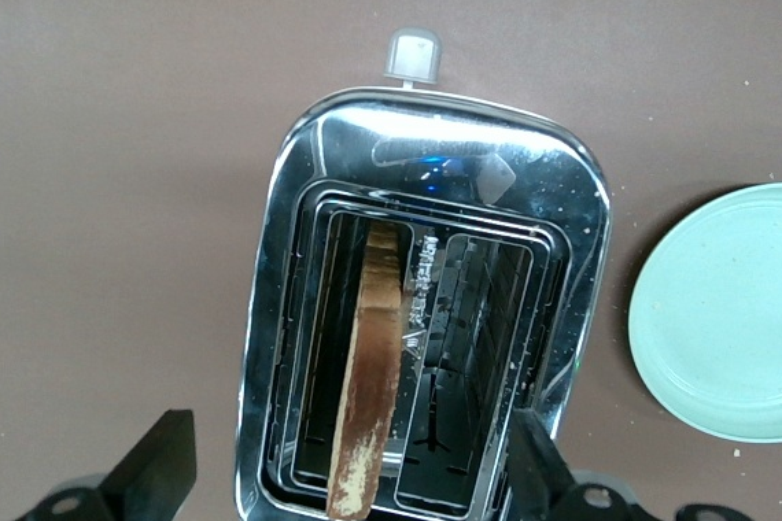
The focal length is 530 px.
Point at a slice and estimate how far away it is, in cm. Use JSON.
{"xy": [369, 392], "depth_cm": 19.7}
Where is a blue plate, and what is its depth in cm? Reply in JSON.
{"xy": [726, 306], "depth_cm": 40.0}
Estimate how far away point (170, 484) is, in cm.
13.4
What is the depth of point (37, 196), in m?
0.440
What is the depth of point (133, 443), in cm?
47.9
